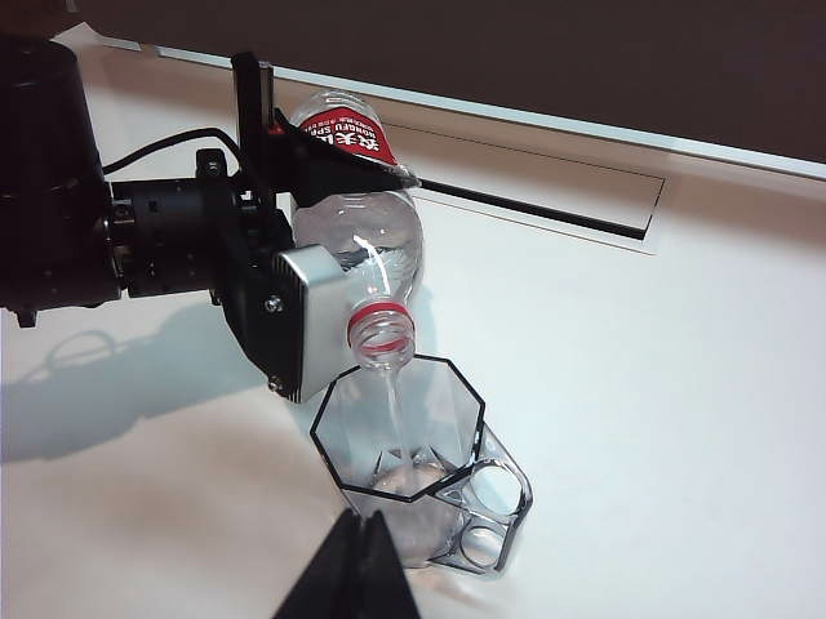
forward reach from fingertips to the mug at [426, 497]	11 cm
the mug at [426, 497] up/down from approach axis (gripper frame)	down: 11 cm
